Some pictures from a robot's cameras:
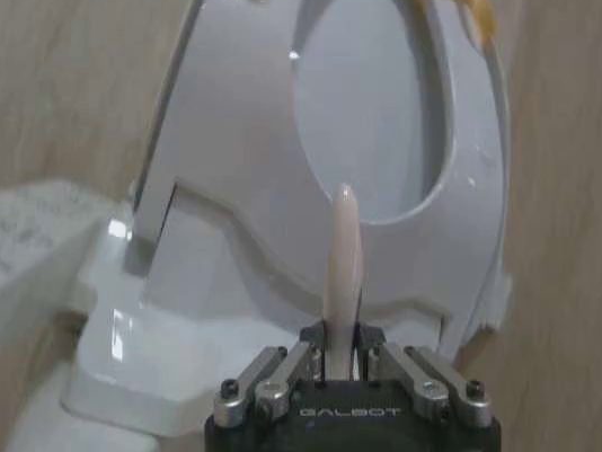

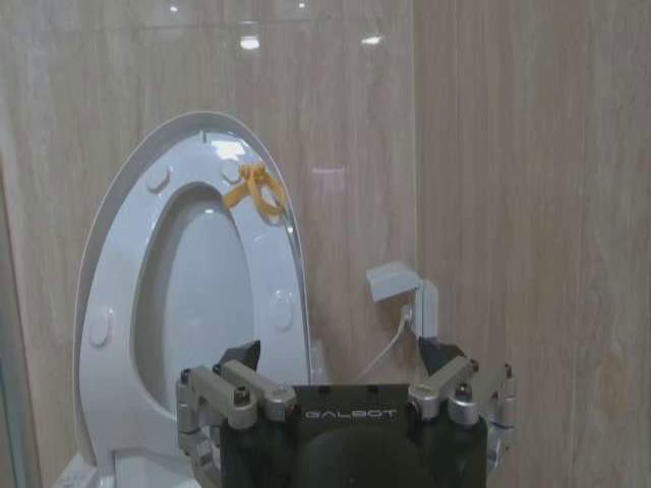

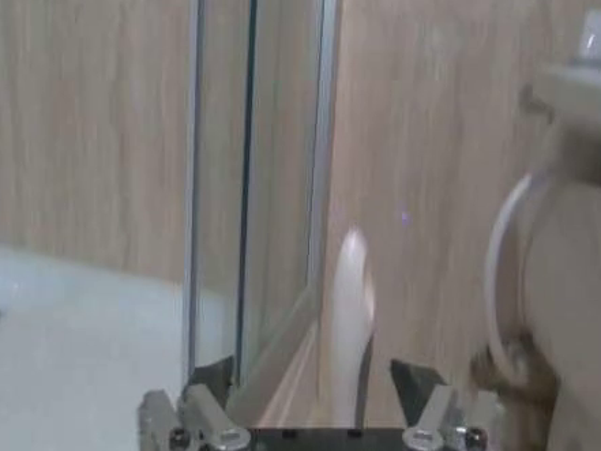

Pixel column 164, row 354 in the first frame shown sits 31.4 cm from the camera.
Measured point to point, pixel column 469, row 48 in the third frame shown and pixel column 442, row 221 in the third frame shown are 23.5 cm apart.
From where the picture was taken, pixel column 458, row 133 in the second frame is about 62.5 cm away.
